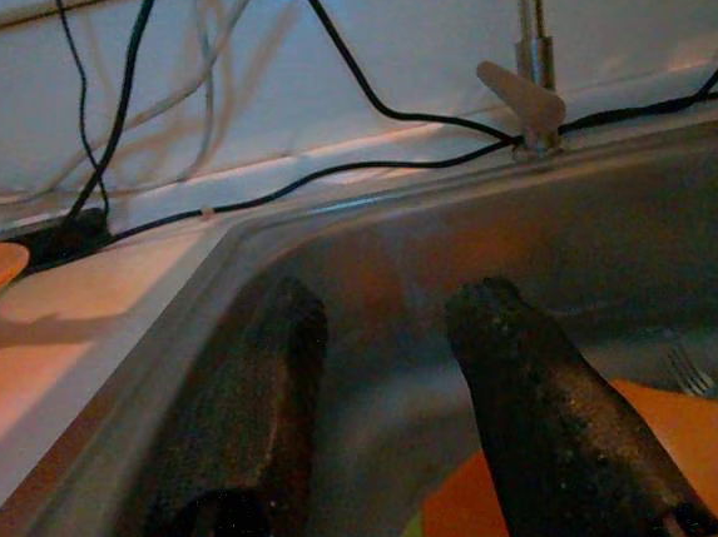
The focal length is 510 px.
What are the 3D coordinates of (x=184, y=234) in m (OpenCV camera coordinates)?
(-0.152, -0.029, 0.433)

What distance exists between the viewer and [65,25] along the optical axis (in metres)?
0.401

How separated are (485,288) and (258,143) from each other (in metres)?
0.400

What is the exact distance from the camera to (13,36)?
41.1 centimetres

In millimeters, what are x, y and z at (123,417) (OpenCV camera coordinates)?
(-90, 56, 189)

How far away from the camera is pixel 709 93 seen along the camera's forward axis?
42.2cm

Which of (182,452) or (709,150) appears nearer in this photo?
(182,452)

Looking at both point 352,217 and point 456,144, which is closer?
point 352,217

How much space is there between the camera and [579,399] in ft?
0.213

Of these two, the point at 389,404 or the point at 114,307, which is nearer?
the point at 114,307

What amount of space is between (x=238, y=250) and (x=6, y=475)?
0.205 m

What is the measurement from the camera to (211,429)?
0.208 feet

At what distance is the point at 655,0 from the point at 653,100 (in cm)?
7.9

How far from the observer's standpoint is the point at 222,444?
0.061 metres

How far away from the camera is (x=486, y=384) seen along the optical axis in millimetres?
84

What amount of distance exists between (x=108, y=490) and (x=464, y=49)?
402mm

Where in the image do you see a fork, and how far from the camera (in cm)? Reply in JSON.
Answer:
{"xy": [694, 369], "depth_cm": 37.4}

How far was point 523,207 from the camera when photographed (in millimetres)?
375
